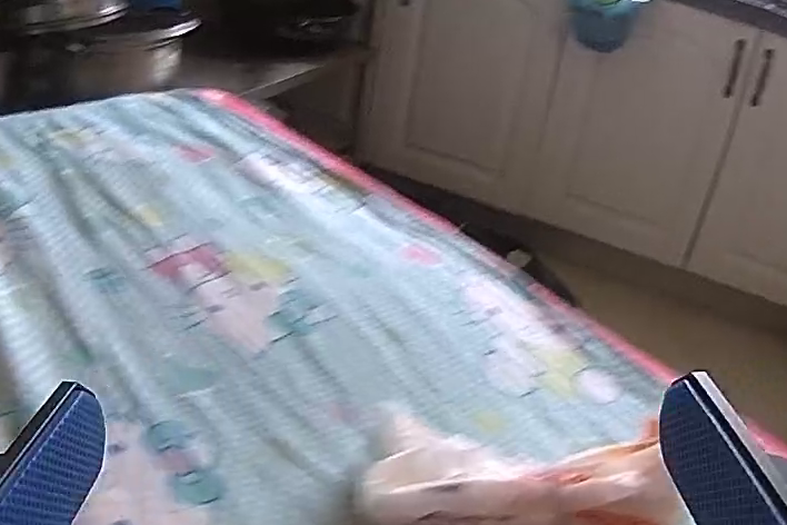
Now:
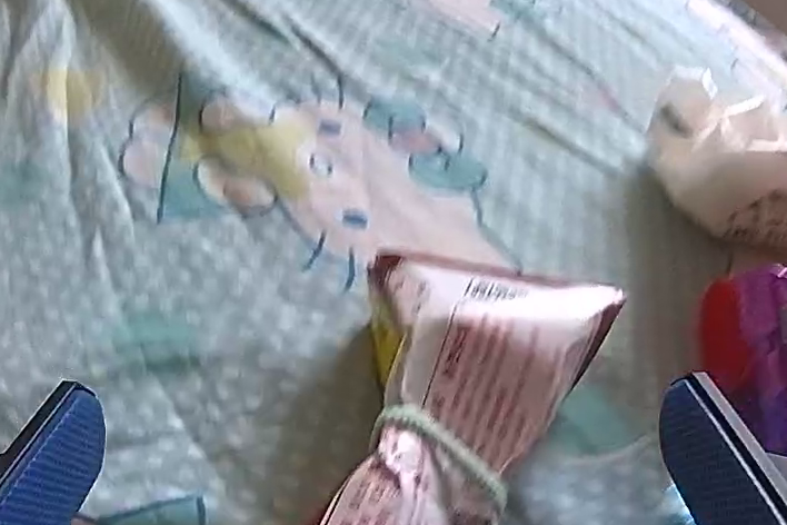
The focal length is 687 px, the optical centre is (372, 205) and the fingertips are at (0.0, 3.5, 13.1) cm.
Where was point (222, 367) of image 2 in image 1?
out of view
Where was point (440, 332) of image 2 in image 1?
out of view
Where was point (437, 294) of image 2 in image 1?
out of view
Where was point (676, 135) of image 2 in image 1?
[374, 460]
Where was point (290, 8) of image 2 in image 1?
[106, 328]
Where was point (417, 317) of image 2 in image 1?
out of view
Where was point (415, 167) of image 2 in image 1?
[173, 483]
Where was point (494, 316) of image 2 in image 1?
out of view
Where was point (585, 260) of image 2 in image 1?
out of view
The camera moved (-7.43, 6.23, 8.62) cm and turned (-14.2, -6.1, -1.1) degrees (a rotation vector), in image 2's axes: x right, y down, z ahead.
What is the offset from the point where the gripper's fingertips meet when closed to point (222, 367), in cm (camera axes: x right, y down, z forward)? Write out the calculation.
Match in image 1: out of view, so can't triangulate
Depth ≈ 16.1 cm
Right of the camera = (x − centre x) × depth ÷ focal length = (222 − 372) × 16.1 ÷ 687 = -3.5 cm
Down from the camera = (y − centre y) × depth ÷ focal length = (367 − 205) × 16.1 ÷ 687 = 3.8 cm
Offset = (right, down, depth) − fingertips = (-3.5, 3.8, 16.1) − (0.0, 3.5, 13.1) = (-3.5, 0.3, 3.0) cm
Between the fingers? no
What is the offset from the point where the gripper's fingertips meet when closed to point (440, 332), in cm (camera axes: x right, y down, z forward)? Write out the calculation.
Match in image 1: out of view, so can't triangulate
Depth ≈ 13.6 cm
Right of the camera = (x − centre x) × depth ÷ focal length = (440 − 372) × 13.6 ÷ 687 = 1.3 cm
Down from the camera = (y − centre y) × depth ÷ focal length = (332 − 205) × 13.6 ÷ 687 = 2.5 cm
Offset = (right, down, depth) − fingertips = (1.3, 2.5, 13.6) − (0.0, 3.5, 13.1) = (1.3, -1.0, 0.5) cm
Between the fingers? maybe
